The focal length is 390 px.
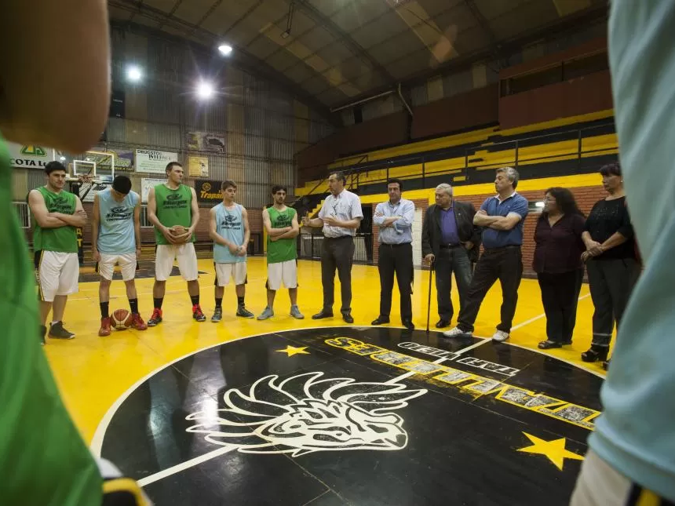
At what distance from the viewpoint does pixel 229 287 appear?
25.7ft

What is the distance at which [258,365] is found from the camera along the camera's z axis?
3462 millimetres

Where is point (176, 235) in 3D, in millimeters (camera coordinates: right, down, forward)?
(-2011, -216, 4720)

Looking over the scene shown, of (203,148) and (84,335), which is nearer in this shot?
(84,335)

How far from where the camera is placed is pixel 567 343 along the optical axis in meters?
4.33

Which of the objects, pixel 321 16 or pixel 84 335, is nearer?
pixel 84 335

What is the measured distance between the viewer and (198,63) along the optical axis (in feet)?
60.9

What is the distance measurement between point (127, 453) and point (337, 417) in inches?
49.1

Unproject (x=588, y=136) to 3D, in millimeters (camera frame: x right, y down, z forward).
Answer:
(7769, -3638, 12370)

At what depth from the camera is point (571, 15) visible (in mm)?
13134

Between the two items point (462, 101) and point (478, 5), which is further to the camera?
point (462, 101)

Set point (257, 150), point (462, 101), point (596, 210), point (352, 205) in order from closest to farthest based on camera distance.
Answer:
point (596, 210)
point (352, 205)
point (462, 101)
point (257, 150)

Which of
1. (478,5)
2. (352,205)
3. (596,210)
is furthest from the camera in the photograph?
(478,5)

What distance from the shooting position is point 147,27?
16.9m

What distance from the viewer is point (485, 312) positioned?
19.6ft

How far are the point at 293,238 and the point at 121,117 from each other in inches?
612

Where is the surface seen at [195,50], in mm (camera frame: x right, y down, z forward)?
(-6855, -9769, 18354)

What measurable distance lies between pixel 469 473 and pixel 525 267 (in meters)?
9.83

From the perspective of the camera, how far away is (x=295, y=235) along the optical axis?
5335mm

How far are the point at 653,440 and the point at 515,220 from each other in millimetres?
4095

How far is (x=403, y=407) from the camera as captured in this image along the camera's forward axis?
2707 mm

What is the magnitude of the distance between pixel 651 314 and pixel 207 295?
722 cm

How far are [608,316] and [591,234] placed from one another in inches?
32.4
